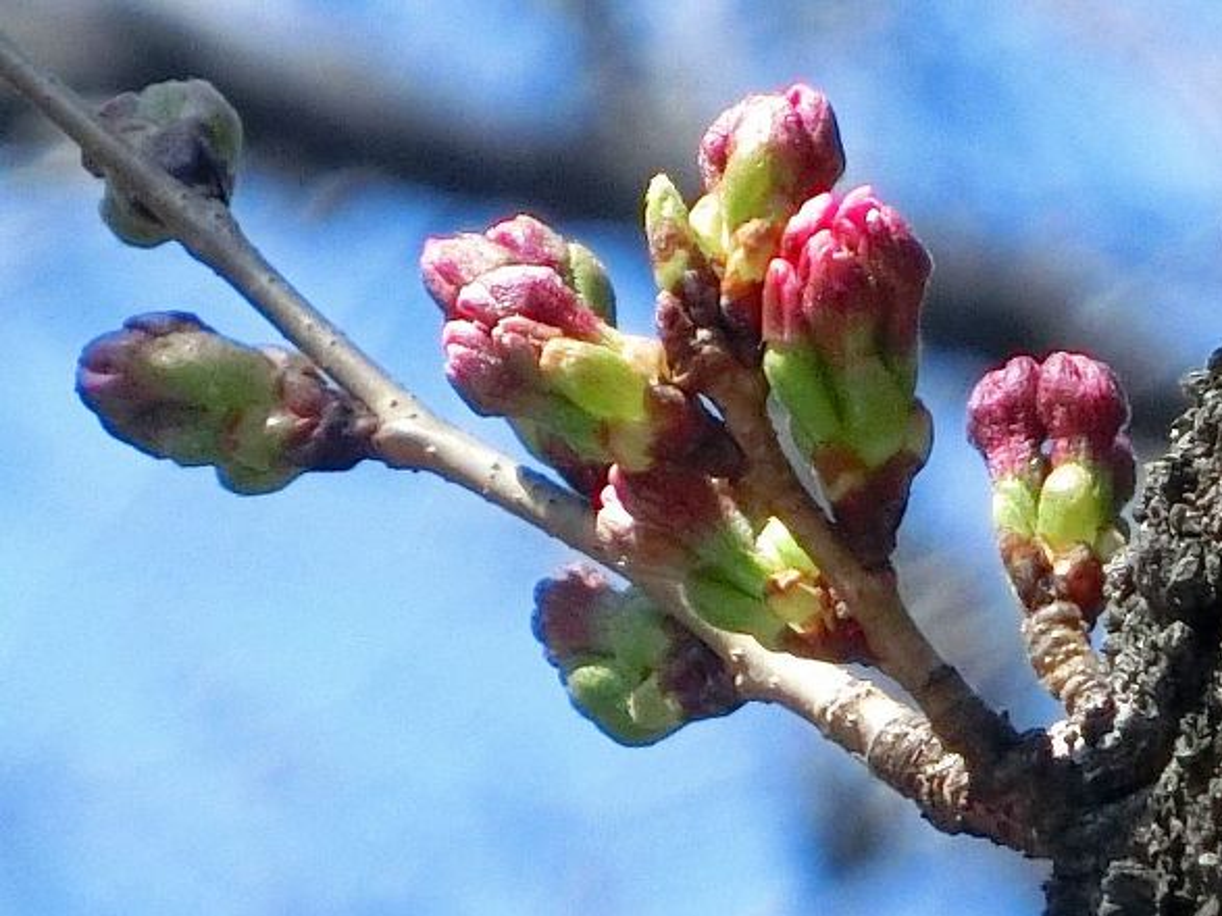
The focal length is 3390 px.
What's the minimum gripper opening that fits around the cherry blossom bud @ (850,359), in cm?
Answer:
Approximately 0.7 cm
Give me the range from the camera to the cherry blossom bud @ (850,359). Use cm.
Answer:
Approximately 15.6 cm
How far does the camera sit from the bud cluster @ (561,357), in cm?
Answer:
Approximately 16.1 cm
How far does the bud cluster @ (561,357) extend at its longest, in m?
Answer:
Approximately 0.018 m
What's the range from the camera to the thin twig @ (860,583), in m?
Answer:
Approximately 0.158 m
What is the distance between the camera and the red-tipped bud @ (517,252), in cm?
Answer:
Approximately 16.8 cm
